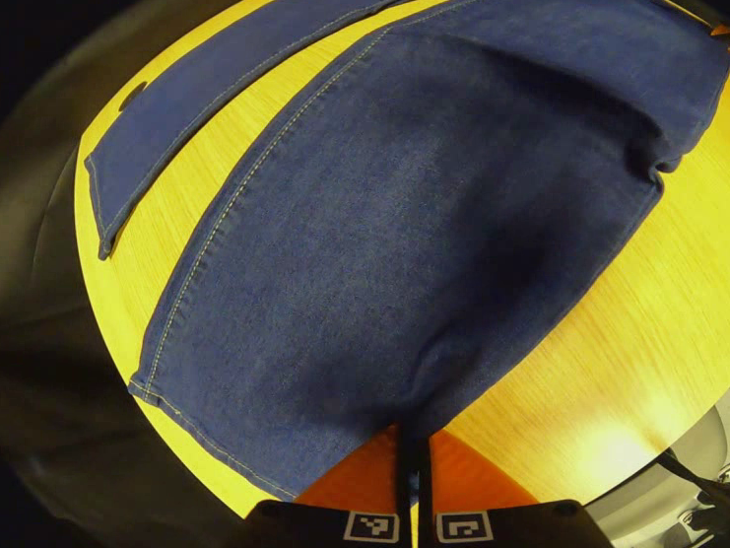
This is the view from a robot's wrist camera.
### How much distance separates the camera from the spot at (645, 140)? [mm]
97 mm.

### please estimate depth for the spot at (563, 81)
[mm]
112 mm.

### Between the spot at (267, 461) and the spot at (645, 140), what's the distance? [mm]
284 mm.

### between the spot at (564, 518) and the spot at (292, 287) which is further from camera
The spot at (292, 287).

### From where this photo was taken, how far away is the spot at (400, 505)? [mm]
65 mm.

### What's the z-distance of the spot at (257, 170) from the camera? [mm]
151 mm.

### What is the distance between the spot at (400, 505) and the spot at (563, 81), measured point to point? [mm]
217 mm.

